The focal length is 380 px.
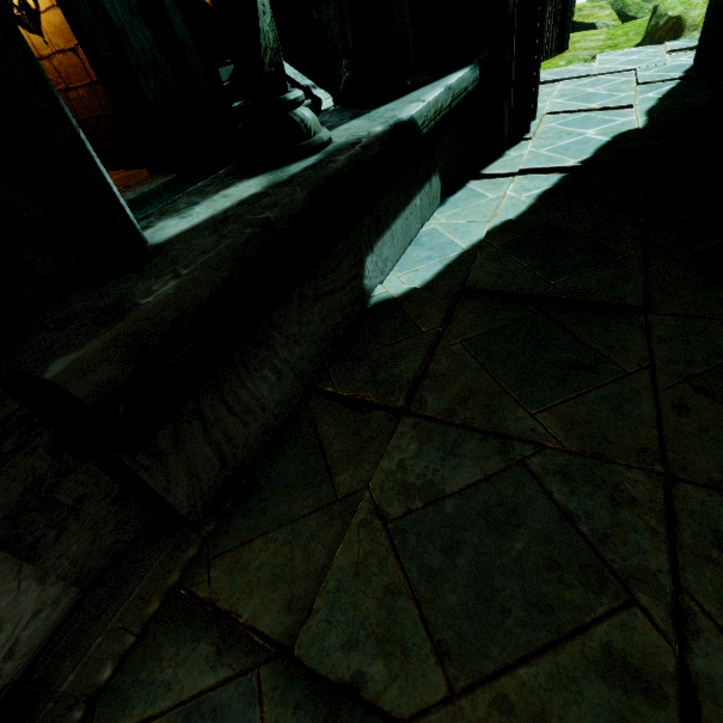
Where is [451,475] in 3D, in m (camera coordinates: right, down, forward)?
(0.28, 0.35, 1.20)

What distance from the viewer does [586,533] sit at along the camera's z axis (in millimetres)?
1002

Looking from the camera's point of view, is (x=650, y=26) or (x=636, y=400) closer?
(x=636, y=400)

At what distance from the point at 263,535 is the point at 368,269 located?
1315 mm

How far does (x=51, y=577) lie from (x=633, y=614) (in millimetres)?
1393

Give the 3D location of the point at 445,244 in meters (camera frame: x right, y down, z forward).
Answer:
(0.51, -0.72, 2.32)

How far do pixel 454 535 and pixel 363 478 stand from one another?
1.12 feet

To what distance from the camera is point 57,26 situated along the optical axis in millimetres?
4767

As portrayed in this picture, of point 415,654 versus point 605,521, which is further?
point 605,521

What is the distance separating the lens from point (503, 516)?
1074 millimetres

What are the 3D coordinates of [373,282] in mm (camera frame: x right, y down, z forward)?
(65, -427, 2035)

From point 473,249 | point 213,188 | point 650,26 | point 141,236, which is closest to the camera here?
point 141,236

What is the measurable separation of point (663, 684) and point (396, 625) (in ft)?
1.80

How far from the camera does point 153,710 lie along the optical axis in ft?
3.22

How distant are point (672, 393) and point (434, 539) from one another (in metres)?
0.95

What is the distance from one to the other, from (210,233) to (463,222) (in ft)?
6.03

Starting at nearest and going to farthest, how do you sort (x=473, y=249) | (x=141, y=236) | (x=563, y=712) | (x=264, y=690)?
1. (x=563, y=712)
2. (x=264, y=690)
3. (x=141, y=236)
4. (x=473, y=249)

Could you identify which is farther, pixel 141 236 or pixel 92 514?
pixel 141 236

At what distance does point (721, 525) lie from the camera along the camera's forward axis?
975 mm

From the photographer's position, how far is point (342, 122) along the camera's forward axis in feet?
6.33

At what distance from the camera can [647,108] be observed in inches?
136

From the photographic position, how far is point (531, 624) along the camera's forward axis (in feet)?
2.92

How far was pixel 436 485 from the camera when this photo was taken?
118cm
